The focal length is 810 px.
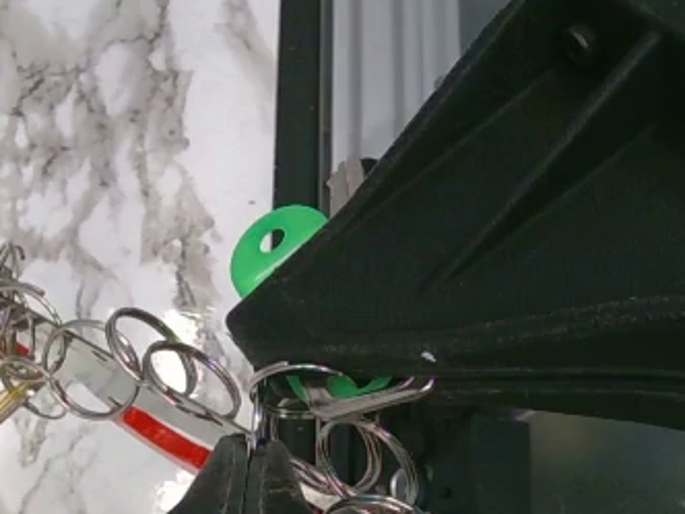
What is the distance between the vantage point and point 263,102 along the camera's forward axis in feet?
1.550

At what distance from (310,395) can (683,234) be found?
6.3 cm

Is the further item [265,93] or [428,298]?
[265,93]

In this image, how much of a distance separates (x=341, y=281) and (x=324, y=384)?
18 millimetres

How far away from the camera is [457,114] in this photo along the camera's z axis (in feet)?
0.441

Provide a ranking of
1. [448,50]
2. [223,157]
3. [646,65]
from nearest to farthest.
1. [646,65]
2. [223,157]
3. [448,50]

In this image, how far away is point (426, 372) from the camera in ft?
0.402

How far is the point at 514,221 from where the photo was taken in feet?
0.403

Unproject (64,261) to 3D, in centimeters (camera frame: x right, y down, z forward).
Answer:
(-13.6, 0.2, 39.1)

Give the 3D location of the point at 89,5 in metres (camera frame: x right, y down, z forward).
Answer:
(-0.137, -0.135, 0.445)

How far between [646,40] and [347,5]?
1.411ft

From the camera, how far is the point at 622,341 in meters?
0.105

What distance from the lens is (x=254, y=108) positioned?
468 millimetres

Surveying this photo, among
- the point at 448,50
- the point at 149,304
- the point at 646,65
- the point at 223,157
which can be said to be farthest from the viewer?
the point at 448,50

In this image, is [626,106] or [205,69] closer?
[626,106]

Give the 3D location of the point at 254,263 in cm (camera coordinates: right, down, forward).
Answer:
(-1.7, 0.1, 15.1)

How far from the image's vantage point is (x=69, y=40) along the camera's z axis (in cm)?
43.3

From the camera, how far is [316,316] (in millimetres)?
131

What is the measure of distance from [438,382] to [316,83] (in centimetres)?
39.8

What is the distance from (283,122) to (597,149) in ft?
1.213

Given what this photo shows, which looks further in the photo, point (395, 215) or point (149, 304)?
point (149, 304)

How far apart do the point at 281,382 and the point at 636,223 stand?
0.204 ft

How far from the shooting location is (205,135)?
0.449 metres
